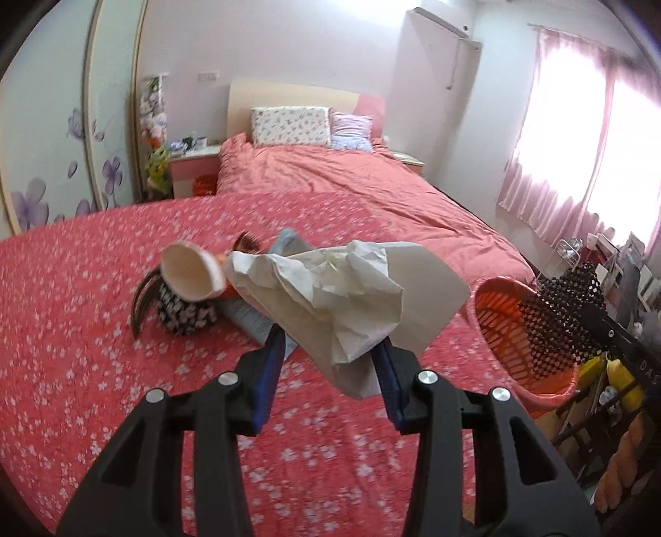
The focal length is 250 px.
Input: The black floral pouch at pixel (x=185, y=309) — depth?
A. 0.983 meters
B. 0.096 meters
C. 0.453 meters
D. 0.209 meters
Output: D
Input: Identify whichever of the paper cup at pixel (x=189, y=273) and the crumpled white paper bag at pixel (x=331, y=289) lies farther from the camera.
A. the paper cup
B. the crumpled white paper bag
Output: A
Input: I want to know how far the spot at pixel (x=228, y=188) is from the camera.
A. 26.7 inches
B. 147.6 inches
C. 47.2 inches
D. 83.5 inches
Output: C
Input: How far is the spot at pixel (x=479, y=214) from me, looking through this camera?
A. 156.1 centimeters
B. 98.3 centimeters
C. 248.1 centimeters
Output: C
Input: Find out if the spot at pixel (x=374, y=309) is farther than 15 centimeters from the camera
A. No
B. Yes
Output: A
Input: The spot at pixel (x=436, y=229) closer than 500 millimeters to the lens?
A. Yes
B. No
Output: B
